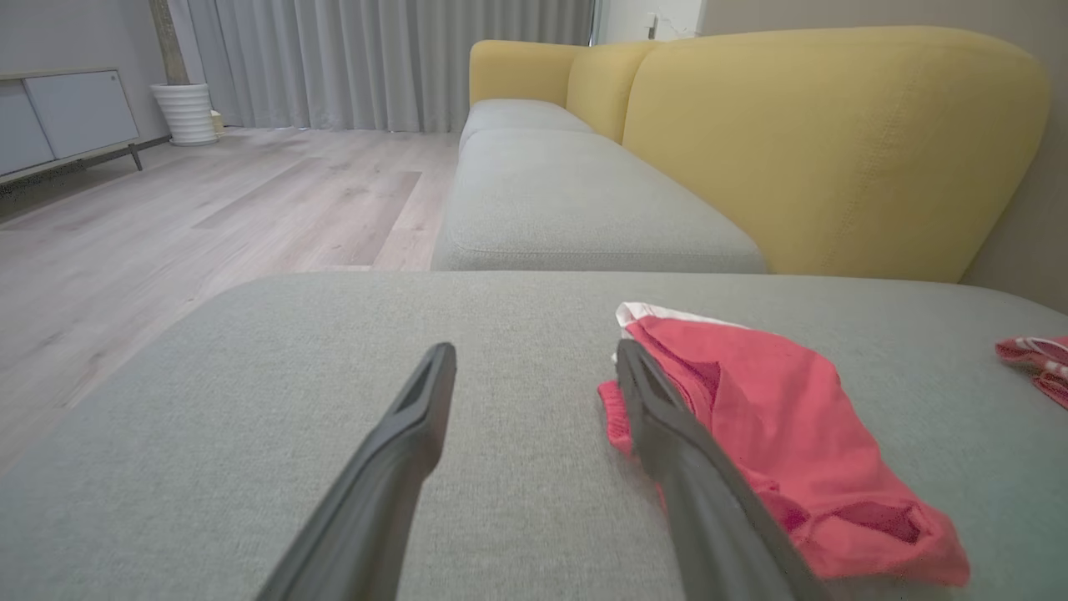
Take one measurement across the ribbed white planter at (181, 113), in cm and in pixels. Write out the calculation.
Actual size ≈ 29.9 cm
Edges: (165, 120), (210, 103)
Apparent size = √((210 - 165)² + (120 - 103)²) = 48 px
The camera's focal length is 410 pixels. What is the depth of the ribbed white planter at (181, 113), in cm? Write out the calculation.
Distance from the camera = focal length × actual size / apparent size = 410 × 29.9 / 48 = 255.4 cm
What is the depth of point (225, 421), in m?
0.260
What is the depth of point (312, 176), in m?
2.129
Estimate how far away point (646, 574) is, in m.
0.195
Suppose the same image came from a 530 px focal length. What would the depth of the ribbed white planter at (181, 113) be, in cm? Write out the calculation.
Distance from the camera = focal length × actual size / apparent size = 530 × 29.9 / 48 = 330.1 cm
